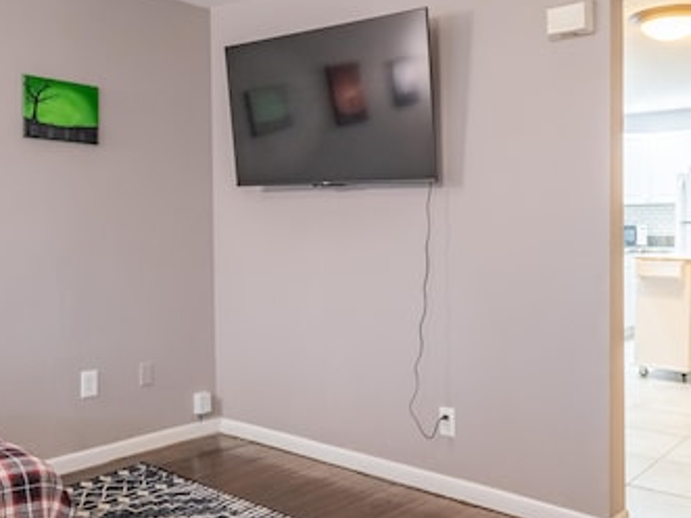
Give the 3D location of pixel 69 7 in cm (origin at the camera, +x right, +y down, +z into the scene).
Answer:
(-125, -115, 348)

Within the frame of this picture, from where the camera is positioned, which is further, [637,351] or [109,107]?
[637,351]

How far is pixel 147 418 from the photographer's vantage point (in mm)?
3846

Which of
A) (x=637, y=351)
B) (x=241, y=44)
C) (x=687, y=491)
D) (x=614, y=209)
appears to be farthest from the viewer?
(x=637, y=351)

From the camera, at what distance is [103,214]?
3.64 m

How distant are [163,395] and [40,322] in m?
0.77

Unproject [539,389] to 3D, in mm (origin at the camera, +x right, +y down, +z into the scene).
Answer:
(758, 508, 2870)

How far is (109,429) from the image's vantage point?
369 centimetres

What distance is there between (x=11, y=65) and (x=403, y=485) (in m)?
2.50

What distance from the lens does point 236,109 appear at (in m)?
3.71

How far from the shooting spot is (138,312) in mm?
3793

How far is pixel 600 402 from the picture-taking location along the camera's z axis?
2.69 meters

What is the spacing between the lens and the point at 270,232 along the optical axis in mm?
3871

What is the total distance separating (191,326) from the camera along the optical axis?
13.2 ft

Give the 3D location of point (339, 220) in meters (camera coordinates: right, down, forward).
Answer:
(-0.03, -0.18, 3.56)

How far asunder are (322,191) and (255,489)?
1.40 meters

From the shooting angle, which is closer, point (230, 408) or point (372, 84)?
point (372, 84)

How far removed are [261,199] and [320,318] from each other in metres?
0.71

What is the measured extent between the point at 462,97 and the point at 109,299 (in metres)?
1.93

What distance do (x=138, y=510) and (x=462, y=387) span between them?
139 cm

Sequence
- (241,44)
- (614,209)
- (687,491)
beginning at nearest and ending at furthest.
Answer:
1. (614,209)
2. (687,491)
3. (241,44)

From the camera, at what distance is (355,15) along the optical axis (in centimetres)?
340

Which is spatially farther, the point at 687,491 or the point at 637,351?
the point at 637,351
